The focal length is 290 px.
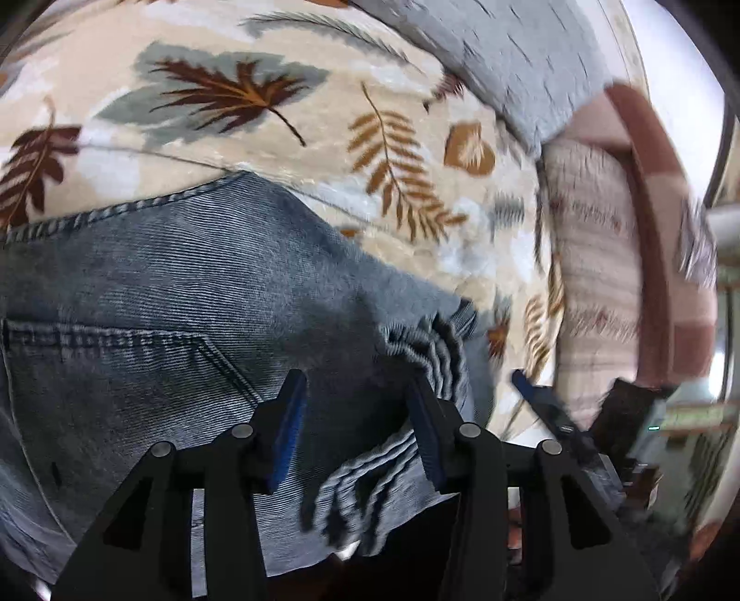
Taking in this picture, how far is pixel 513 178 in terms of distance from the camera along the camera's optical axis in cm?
43.4

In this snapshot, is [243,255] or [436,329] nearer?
[243,255]

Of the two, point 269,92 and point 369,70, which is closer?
point 269,92

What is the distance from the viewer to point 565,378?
450 millimetres

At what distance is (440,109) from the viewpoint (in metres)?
0.301

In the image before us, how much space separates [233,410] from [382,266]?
117 mm

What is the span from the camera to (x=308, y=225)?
0.147 meters

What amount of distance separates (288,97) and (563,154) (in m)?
0.701

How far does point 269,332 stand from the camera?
0.450 feet

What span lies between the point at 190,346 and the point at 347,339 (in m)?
0.087

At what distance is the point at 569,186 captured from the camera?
497mm

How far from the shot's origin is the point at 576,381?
1.435 feet

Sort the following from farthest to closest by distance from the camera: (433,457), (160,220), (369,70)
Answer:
(369,70)
(160,220)
(433,457)

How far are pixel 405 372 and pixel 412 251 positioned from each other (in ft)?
0.355

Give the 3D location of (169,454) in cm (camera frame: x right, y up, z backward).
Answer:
(-5.5, -4.4, -6.1)

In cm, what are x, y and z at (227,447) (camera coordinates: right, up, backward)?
(-3.6, -4.1, -6.6)

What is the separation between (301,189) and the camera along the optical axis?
17.3cm
